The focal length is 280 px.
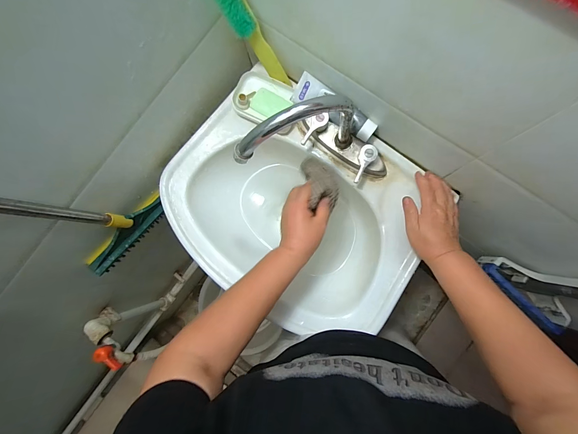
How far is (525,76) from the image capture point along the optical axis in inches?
9.72

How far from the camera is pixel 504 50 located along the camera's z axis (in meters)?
0.239

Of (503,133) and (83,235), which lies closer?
(503,133)

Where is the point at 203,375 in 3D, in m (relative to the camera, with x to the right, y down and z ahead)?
(-0.090, 0.167, 0.300)

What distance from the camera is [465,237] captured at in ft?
2.046

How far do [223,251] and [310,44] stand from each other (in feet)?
1.261

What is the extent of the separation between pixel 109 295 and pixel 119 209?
0.952 feet

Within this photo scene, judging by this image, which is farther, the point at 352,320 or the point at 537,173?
the point at 352,320

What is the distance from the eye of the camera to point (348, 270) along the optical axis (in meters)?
0.560

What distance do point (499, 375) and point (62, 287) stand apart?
688 millimetres

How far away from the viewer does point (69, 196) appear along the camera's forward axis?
0.424 metres

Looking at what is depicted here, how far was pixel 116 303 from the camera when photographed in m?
0.737

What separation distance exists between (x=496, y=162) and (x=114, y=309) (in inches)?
34.05

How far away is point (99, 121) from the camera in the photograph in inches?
16.48

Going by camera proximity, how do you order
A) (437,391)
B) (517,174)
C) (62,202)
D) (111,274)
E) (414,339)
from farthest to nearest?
1. (414,339)
2. (111,274)
3. (62,202)
4. (517,174)
5. (437,391)

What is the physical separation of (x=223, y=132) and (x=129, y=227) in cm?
25.3

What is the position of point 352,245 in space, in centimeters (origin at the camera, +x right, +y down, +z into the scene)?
(12.9, 5.8, 57.4)

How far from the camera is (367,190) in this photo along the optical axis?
20.26 inches

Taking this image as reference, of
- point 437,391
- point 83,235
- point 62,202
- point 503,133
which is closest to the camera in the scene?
point 437,391

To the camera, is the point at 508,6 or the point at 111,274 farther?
the point at 111,274

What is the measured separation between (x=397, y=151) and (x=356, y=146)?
7.2 cm

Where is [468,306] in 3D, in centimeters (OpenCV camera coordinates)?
(23.0, 11.5, 36.4)

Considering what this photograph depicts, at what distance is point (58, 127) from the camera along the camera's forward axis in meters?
0.364
